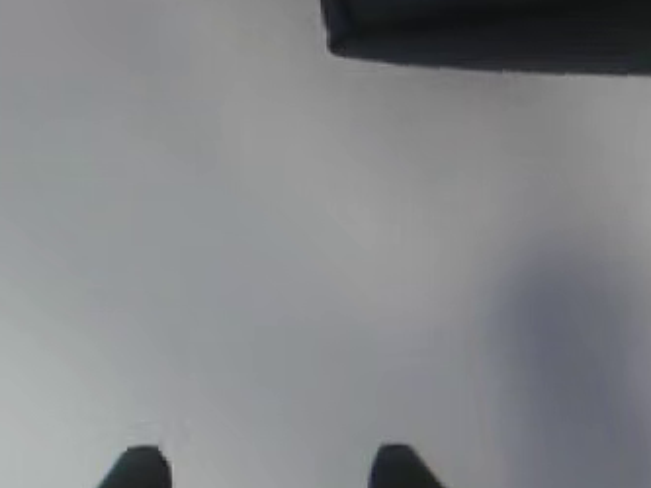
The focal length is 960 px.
Relative to the camera, the spot at pixel (546, 229) sits at a depth of 26cm.
Relative to the camera, the spot at pixel (53, 321) sits at a depth of 24cm.
Relative to the camera, the spot at pixel (231, 375) sits at a depth of 25cm.
Relative to the camera, the spot at pixel (63, 481) sits at a depth of 25cm.
Relative to the camera, the spot at pixel (305, 88) sits at a depth of 24cm.
Relative to the camera, the spot at pixel (92, 289) sits at a depth of 24cm.
The spot at pixel (638, 184) sits 26cm from the camera.
The actual distance between the spot at pixel (546, 229) and the spot at pixel (53, 321) is close to 13cm.
